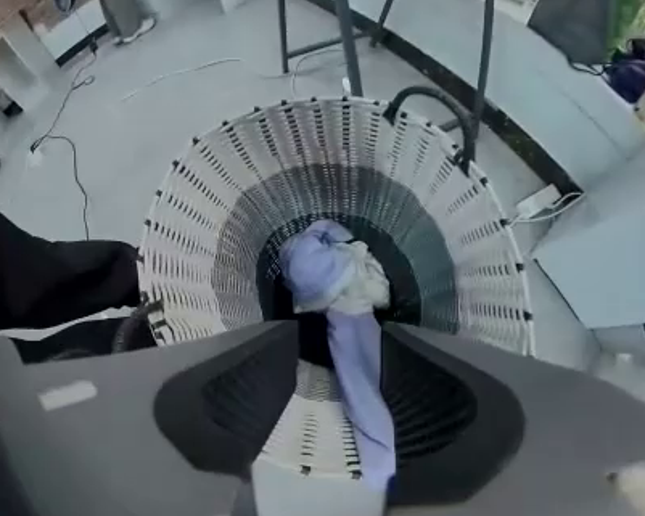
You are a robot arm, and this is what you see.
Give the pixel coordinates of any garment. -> (x=351, y=351)
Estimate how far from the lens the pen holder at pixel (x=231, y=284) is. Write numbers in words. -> No pen holder visible.
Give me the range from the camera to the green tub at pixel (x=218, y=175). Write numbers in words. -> No green tub in view.
